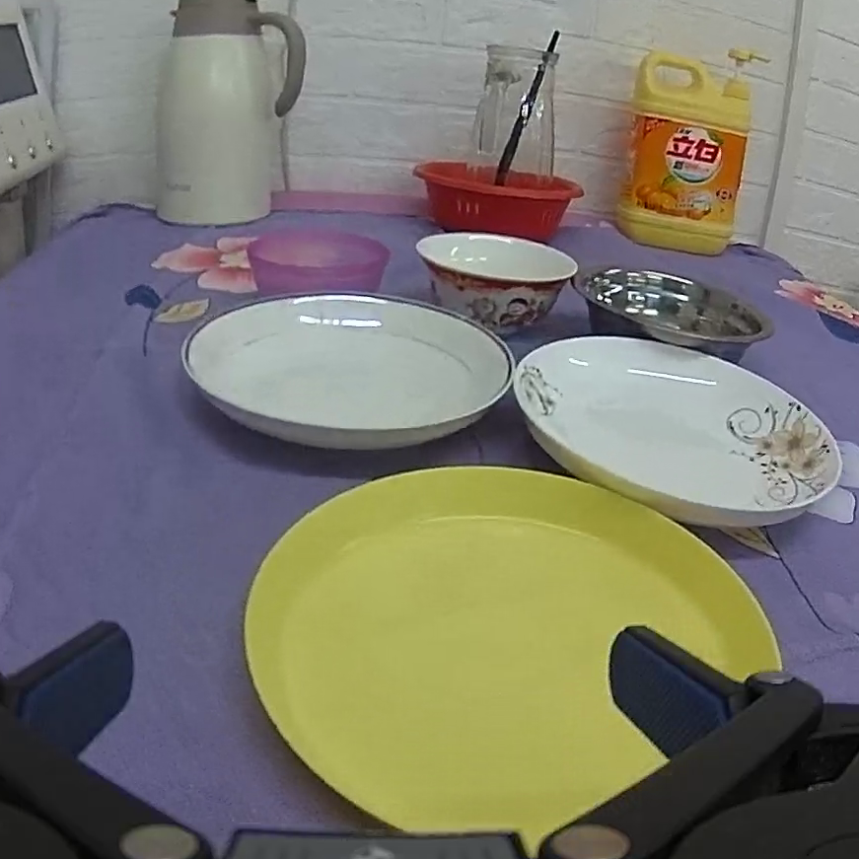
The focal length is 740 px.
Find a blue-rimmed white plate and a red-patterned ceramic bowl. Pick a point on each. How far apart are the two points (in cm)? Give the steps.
Blue-rimmed white plate: pixel (346, 371), depth ~ 41.5 cm
Red-patterned ceramic bowl: pixel (495, 279), depth ~ 44.9 cm
Difference across the image ~ 11.0 cm
Depth difference = 44.9 - 41.5 = 3.4 cm
Distance = sqrt(difference across the image**2 + depth difference**2) = sqrt(11.0**2 + 3.4**2) = 11.5 cm
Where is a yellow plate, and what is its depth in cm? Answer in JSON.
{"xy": [505, 636], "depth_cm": 25.1}
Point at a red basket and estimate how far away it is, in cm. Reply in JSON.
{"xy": [500, 197], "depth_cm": 69.0}
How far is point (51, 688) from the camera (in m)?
0.103
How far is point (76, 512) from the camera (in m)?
0.294
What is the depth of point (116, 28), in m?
0.731
